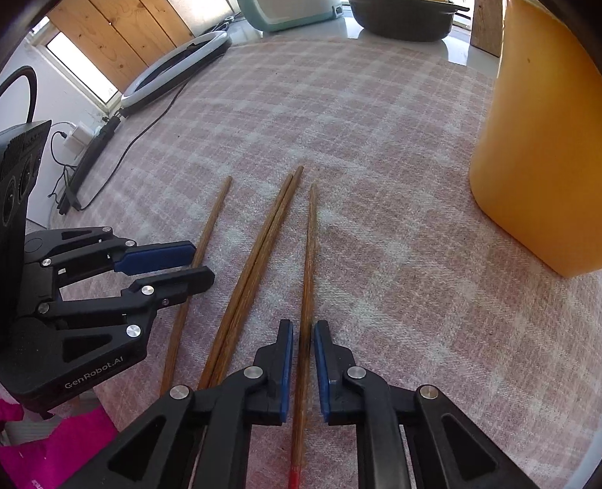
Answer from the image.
**Question:** What depth does the camera see the spot at pixel (296, 102) at?
**Answer:** Approx. 19.4 centimetres.

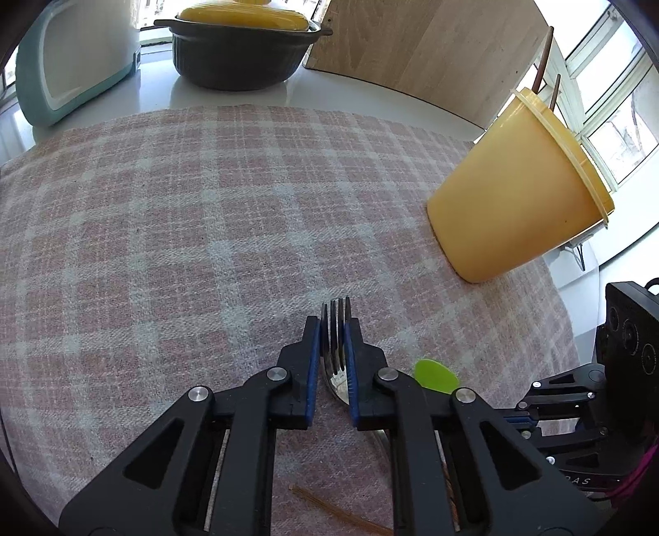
**Question:** What depth does the camera see the spot at pixel (280, 179) at?
**Answer:** Approx. 16.9 centimetres.

